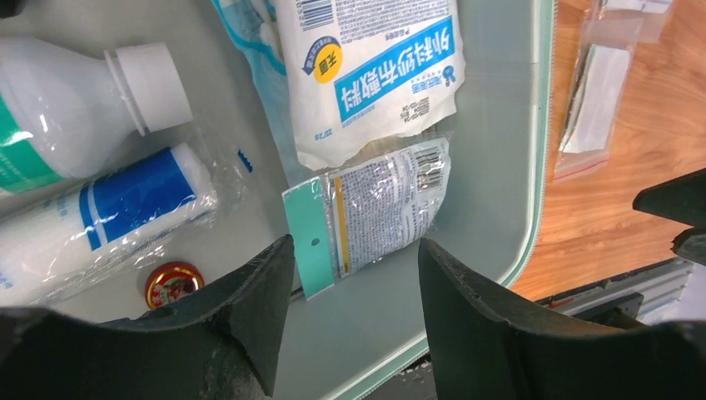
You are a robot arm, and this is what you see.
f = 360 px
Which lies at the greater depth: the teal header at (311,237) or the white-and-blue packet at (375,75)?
teal header
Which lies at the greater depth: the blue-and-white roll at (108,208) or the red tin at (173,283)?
red tin
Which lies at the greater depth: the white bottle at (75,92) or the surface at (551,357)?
white bottle at (75,92)
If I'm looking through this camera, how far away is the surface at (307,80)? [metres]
0.130
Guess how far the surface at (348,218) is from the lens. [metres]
0.190
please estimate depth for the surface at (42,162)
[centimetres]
10.6
